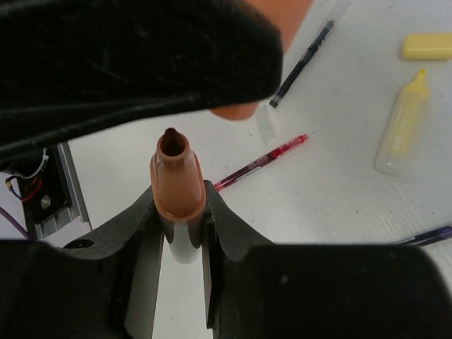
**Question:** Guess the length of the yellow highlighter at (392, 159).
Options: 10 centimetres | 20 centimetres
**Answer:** 10 centimetres

